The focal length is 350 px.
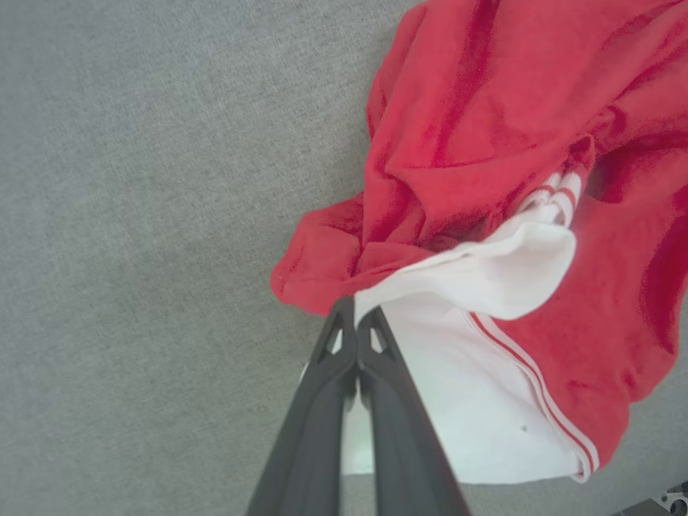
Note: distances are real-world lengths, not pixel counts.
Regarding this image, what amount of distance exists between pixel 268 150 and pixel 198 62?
71mm

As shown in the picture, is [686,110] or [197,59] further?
[197,59]

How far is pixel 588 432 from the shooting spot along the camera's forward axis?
167 mm

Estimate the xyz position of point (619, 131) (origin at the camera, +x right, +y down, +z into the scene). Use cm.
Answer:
(12.1, -5.6, 14.2)

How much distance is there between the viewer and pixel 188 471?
20.4cm

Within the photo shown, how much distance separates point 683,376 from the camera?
0.614ft

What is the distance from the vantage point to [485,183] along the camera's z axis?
12.8cm

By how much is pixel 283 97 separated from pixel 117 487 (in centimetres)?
24.7

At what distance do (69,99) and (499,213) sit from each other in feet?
0.835

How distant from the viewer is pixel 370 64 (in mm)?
192

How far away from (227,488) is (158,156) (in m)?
0.194

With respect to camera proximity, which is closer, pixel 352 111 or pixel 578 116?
pixel 578 116

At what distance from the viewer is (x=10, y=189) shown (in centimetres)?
21.4

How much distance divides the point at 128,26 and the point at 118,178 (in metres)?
0.098

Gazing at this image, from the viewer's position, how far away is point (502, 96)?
0.128 metres

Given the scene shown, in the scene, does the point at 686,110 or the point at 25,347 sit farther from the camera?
the point at 25,347

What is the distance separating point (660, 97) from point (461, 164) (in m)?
0.091

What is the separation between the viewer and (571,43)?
0.131m

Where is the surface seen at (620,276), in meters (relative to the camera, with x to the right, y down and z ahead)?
(0.145, 0.010, 0.173)

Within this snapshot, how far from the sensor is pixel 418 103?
13.9 centimetres

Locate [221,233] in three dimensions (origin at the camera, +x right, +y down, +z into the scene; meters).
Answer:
(-0.068, -0.014, 0.199)
